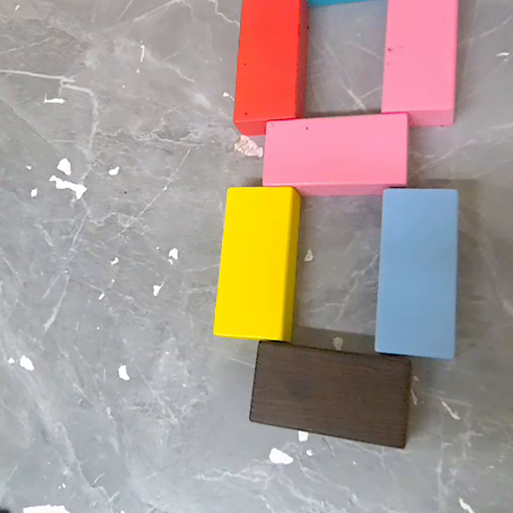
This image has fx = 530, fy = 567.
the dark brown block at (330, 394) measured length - 0.058 m.
